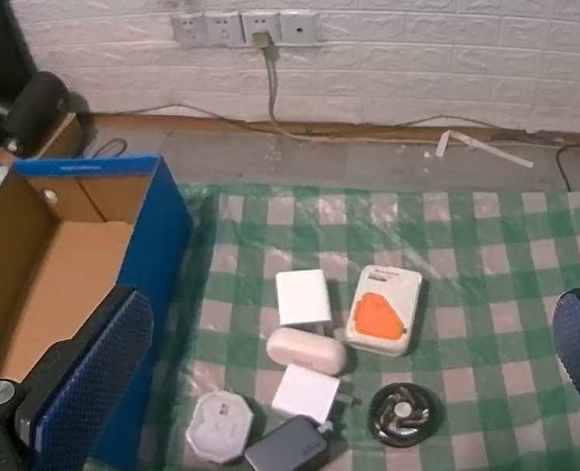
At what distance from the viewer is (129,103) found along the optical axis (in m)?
1.26

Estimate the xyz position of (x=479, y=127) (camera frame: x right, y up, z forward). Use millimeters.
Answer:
(458, 255, 1086)

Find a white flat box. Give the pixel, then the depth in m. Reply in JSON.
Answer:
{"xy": [301, 296], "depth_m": 0.487}

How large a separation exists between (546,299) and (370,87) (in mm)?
725

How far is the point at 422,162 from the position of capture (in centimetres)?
110.5

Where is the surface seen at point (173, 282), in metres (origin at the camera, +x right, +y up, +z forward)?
(-0.129, -0.054, 0.525)

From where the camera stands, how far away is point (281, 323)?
1.555 feet

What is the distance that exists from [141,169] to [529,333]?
452 millimetres

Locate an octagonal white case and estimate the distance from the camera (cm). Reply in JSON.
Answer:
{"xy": [217, 427], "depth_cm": 41.3}

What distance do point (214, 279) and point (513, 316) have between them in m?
0.32

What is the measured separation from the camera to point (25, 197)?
1.897 feet

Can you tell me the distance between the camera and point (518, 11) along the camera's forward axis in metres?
0.82

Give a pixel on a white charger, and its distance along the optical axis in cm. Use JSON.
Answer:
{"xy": [307, 394], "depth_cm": 43.0}

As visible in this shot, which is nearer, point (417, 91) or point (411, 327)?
point (411, 327)

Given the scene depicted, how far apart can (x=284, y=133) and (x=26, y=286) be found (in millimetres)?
805

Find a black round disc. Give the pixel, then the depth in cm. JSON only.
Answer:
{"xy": [405, 413], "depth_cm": 40.5}

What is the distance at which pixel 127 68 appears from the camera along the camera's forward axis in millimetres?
1161

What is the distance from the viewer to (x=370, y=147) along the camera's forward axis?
115.8cm

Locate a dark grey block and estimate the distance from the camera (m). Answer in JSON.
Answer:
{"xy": [288, 452], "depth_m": 0.384}

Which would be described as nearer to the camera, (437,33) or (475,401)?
(475,401)

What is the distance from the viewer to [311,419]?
0.41 metres

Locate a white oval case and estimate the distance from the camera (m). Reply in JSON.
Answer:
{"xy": [307, 347], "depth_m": 0.447}

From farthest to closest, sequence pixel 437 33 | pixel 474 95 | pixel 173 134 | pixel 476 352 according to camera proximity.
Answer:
1. pixel 173 134
2. pixel 474 95
3. pixel 437 33
4. pixel 476 352
